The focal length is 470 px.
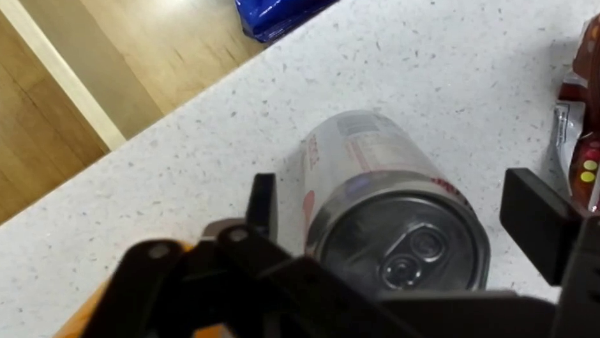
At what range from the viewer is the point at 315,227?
15.1cm

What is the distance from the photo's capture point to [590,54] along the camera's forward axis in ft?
0.660

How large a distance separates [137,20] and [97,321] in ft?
1.050

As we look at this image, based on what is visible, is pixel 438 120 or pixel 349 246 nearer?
pixel 349 246

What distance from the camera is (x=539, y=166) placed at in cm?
25.0

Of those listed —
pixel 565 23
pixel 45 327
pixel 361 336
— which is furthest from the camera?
pixel 45 327

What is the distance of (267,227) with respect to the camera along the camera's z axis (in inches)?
5.07

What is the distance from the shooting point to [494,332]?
90 millimetres

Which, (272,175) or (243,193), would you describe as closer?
(272,175)

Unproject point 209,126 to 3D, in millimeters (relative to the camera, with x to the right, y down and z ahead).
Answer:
(-44, -21, 229)

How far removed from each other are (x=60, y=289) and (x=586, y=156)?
0.275 m

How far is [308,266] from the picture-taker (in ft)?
0.326

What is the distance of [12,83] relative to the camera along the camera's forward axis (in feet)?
3.515

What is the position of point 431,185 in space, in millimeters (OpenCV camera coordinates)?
(41, 5, 146)

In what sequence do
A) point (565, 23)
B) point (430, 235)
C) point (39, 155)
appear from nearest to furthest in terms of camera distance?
point (430, 235), point (565, 23), point (39, 155)

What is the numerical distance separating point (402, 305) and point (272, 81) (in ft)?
0.495

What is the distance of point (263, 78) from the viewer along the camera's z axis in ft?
0.735

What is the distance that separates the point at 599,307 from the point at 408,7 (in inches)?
6.60

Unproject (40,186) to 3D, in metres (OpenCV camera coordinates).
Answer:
(-0.630, 0.043, 1.145)

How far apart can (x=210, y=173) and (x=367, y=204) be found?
0.377ft

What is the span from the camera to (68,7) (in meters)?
0.327

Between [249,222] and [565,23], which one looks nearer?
[249,222]

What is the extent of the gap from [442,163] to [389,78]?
5.4 cm
